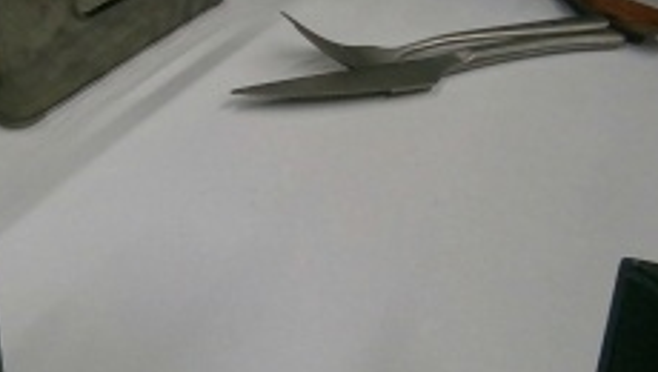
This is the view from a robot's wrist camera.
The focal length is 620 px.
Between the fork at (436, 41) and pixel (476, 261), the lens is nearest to pixel (476, 261).
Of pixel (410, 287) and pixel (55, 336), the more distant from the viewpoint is pixel (410, 287).
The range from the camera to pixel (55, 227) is 194 millimetres.
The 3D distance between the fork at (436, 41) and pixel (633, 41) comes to 122 millimetres.
